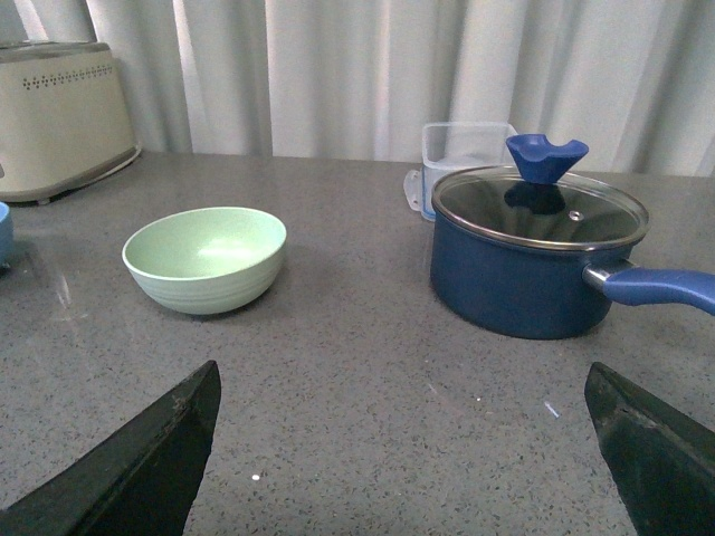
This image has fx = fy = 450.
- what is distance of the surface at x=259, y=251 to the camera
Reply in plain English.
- Looks like 44.0 centimetres.
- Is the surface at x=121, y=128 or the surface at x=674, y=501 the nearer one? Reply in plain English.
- The surface at x=674, y=501.
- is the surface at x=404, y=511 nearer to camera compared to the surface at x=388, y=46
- yes
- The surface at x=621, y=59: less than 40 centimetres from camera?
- no
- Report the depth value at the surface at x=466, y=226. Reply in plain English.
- Close to 33.6 centimetres.
